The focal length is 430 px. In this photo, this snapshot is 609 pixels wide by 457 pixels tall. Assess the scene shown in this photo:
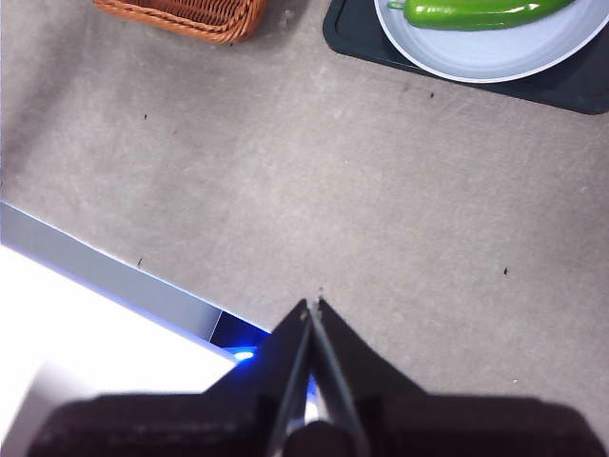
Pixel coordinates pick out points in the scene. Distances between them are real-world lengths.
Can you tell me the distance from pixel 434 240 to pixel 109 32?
17.15 inches

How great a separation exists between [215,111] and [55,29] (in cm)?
25.9

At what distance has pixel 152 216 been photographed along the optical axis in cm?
44.9

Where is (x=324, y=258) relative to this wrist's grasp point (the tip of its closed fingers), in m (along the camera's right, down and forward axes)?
(0.010, -0.001, 0.268)

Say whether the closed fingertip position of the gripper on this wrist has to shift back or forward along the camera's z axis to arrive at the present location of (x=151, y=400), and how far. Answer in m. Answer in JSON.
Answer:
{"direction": "back", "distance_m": 0.066}

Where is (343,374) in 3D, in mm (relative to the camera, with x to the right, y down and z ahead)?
(6, 30, 86)

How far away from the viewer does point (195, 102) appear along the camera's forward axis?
455 mm

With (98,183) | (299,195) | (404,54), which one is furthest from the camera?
(98,183)

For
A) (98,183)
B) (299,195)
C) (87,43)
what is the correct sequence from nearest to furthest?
(299,195)
(98,183)
(87,43)

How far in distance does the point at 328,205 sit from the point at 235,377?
0.319m

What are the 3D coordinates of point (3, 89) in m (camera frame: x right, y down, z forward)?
(-0.386, -0.172, 0.536)

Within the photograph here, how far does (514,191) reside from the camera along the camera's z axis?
35.5cm

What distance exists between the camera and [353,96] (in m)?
0.406

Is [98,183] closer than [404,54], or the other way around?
[404,54]

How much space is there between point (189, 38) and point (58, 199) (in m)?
0.232

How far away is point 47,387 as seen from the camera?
1.482 feet

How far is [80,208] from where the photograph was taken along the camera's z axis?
1.560 ft

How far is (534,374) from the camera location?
13.04 inches

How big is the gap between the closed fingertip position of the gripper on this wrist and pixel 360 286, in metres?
0.260

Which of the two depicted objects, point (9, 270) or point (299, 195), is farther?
point (9, 270)

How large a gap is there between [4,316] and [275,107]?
14.94 inches

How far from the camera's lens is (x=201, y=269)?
424 millimetres

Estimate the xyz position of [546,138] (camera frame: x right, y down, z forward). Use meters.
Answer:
(0.193, -0.073, 0.355)

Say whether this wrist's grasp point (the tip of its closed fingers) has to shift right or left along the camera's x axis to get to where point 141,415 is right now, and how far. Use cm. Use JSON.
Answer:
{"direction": "left", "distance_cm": 2.2}

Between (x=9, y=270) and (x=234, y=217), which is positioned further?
(x=9, y=270)

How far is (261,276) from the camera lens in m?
0.406

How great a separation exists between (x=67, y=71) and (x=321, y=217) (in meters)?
0.364
